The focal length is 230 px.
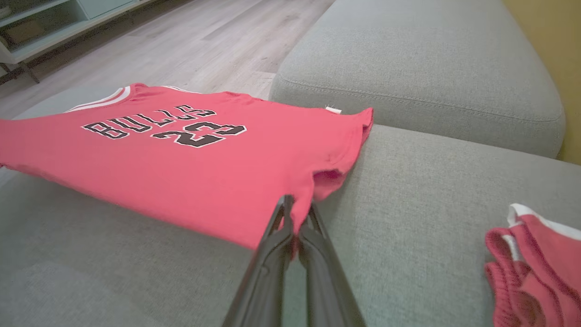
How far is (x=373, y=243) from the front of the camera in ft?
0.60

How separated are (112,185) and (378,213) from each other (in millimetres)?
225

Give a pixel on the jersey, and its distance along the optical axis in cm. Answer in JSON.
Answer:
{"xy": [181, 150], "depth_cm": 22.6}

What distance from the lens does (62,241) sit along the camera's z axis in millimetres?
207

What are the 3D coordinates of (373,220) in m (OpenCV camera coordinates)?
(0.073, 0.050, 0.197)

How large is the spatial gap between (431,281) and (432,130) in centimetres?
31.5

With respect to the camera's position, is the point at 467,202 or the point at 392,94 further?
the point at 392,94

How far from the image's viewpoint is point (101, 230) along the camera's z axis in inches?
8.32

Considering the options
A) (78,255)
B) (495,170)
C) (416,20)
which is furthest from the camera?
(416,20)

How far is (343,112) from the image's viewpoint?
0.45 meters

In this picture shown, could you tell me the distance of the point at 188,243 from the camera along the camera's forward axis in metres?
0.19

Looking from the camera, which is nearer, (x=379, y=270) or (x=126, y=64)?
(x=379, y=270)

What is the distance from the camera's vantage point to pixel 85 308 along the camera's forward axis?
0.17 meters

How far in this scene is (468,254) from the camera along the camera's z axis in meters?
0.17

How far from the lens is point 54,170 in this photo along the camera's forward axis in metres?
0.20

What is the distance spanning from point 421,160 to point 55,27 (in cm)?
238.2

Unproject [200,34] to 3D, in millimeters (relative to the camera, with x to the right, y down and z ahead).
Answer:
(-631, -897, 1665)

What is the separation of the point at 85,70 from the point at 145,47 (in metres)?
0.39
